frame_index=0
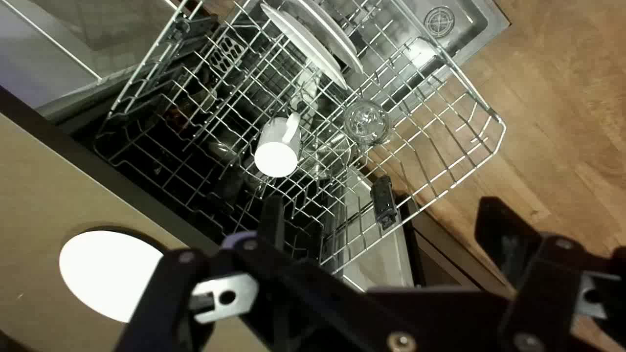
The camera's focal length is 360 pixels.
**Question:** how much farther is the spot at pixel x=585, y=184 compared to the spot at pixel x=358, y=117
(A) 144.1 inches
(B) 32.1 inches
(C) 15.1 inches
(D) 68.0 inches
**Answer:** (B) 32.1 inches

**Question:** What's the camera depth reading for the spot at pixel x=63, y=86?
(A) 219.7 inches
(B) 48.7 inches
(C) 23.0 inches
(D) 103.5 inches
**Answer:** (C) 23.0 inches

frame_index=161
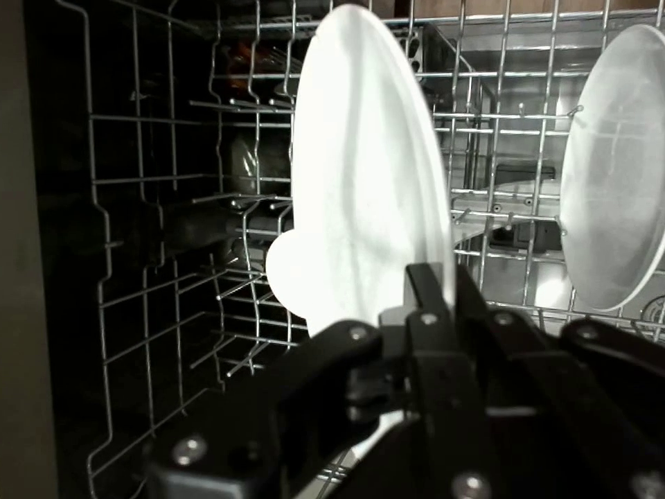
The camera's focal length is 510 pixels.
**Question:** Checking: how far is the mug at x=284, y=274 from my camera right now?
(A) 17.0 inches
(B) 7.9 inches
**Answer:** (A) 17.0 inches

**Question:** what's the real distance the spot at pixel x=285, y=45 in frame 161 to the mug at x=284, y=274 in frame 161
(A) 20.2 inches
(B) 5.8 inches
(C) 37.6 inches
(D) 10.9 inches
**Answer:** (D) 10.9 inches

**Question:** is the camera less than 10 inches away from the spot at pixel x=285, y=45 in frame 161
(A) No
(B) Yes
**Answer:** (A) No

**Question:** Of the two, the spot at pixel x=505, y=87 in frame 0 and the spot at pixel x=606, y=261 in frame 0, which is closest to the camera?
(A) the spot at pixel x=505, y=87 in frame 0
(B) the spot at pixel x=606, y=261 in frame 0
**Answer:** (B) the spot at pixel x=606, y=261 in frame 0

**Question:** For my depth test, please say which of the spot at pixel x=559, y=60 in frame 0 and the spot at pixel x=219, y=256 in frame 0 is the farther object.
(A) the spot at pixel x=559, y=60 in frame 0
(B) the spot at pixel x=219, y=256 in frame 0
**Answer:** (A) the spot at pixel x=559, y=60 in frame 0

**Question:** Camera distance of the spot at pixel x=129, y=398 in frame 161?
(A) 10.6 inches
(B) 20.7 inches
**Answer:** (B) 20.7 inches

